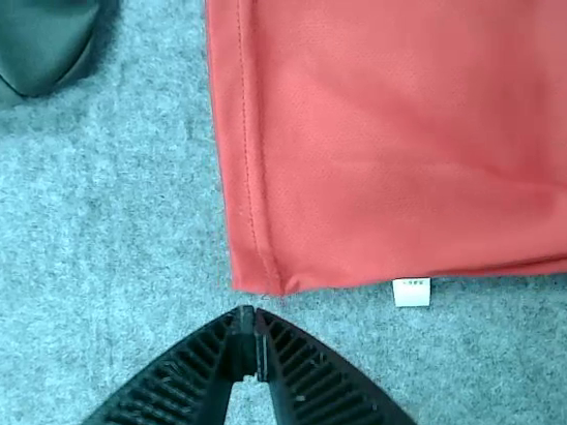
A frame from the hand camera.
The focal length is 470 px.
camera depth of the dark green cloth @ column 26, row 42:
17.7 cm
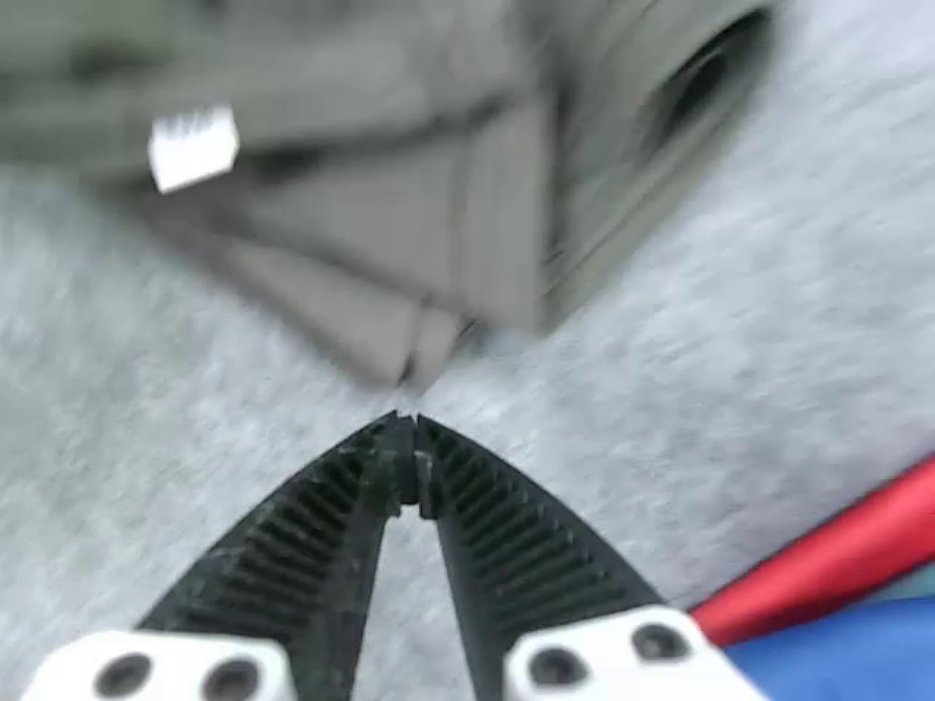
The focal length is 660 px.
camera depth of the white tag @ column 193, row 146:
16.9 cm
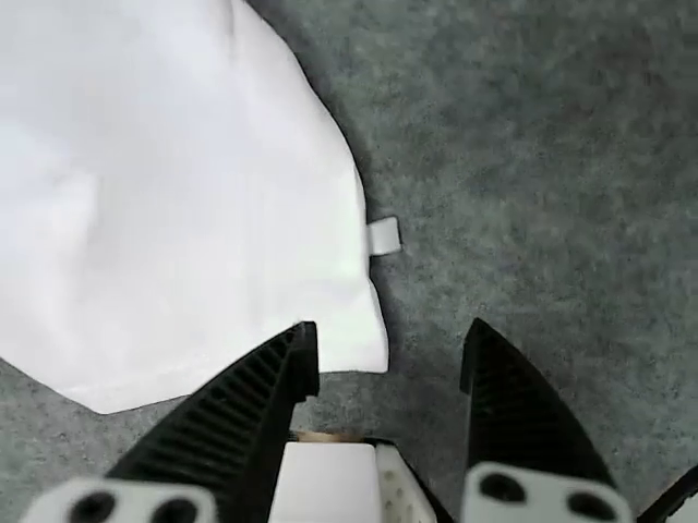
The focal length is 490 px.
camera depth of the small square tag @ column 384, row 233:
20.9 cm
